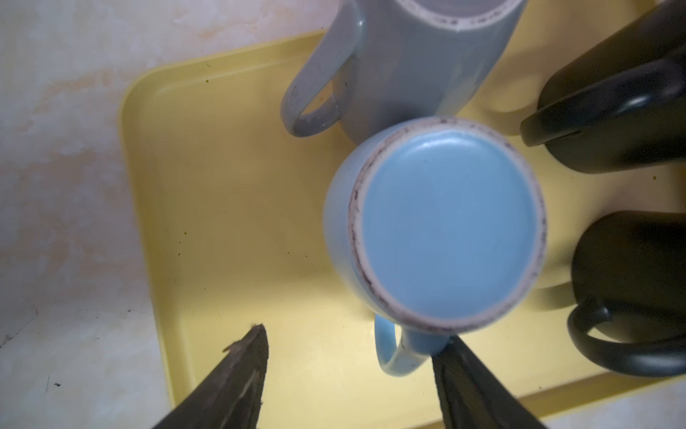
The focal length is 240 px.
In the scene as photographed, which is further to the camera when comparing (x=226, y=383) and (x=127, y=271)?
(x=127, y=271)

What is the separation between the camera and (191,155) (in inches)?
6.51

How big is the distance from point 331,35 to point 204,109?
0.396 ft

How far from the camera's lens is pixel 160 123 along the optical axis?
0.165 meters

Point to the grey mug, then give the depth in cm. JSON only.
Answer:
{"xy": [401, 67], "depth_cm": 8.6}

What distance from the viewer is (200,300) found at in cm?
16.3

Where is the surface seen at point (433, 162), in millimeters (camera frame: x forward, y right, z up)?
(68, 25, 11)

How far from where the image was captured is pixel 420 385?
0.546 ft

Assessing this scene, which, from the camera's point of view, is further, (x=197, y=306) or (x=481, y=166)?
(x=197, y=306)

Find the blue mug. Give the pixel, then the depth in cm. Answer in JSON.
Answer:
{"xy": [438, 226], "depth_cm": 6.8}

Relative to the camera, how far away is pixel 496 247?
0.068 meters

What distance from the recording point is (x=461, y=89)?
0.308 feet

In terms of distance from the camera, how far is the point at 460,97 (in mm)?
99

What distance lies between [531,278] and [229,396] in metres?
0.091

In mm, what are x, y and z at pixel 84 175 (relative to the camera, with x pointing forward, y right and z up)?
(164, -180, 19)

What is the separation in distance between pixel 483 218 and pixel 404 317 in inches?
1.35

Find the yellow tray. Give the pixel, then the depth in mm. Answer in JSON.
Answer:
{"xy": [222, 186], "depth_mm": 165}

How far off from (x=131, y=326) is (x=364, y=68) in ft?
0.691

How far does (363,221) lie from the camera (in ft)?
0.214

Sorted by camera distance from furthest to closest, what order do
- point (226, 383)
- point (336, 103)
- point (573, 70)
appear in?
point (573, 70), point (336, 103), point (226, 383)
